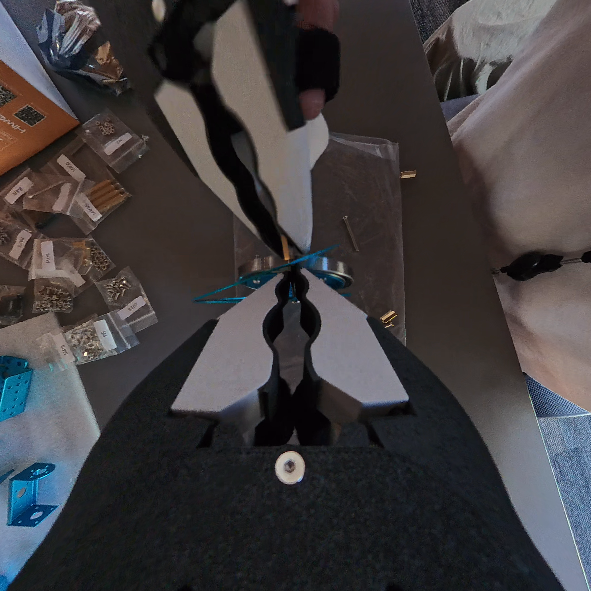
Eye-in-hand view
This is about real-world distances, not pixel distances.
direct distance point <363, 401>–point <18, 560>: 16.5 inches.
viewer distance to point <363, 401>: 2.6 inches.
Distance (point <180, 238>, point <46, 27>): 8.1 inches.
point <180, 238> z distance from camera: 10.0 inches.
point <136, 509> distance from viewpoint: 1.7 inches.
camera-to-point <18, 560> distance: 9.7 inches.
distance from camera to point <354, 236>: 10.2 inches.
